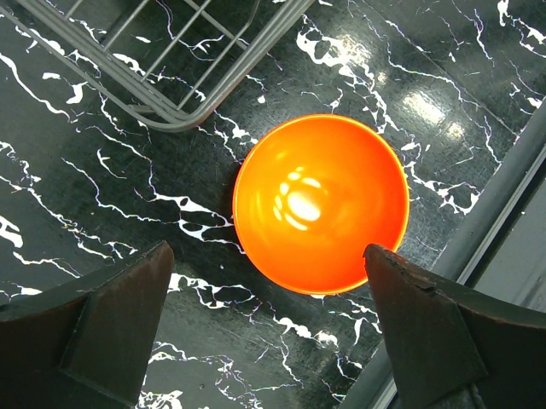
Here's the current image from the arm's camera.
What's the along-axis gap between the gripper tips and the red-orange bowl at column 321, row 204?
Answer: 7.4 cm
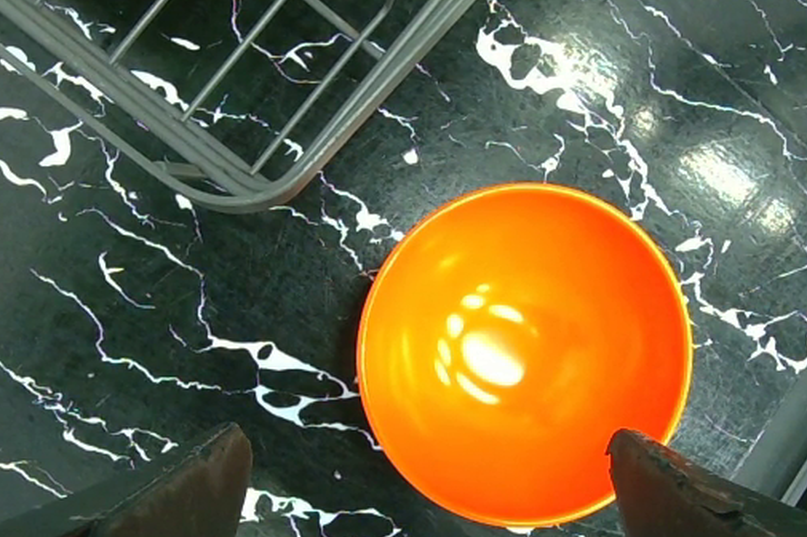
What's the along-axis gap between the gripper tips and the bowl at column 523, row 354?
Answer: 7.3 cm
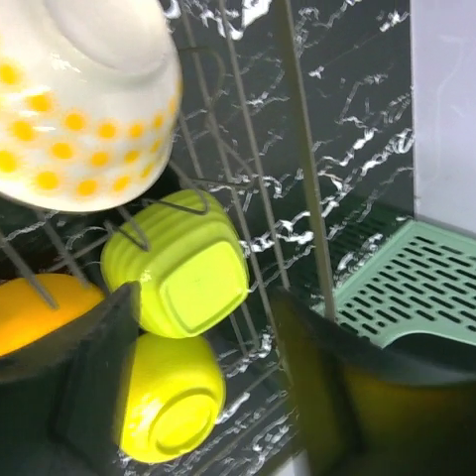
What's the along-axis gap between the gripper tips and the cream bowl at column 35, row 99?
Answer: 4.1 cm
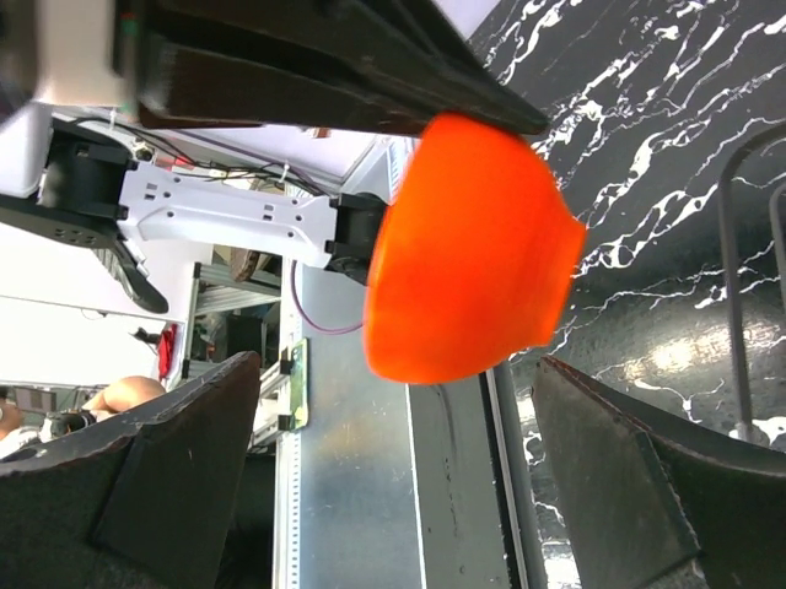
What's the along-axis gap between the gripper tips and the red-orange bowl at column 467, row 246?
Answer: 2.4 cm
